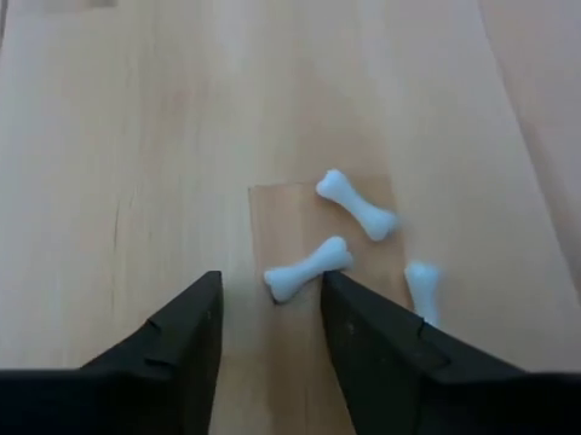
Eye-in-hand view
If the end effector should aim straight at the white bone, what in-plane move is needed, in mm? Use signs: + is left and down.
(-2, -1)
